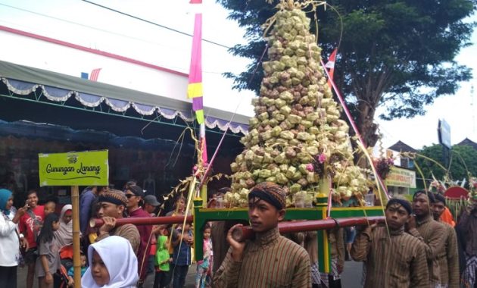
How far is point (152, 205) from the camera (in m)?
7.164
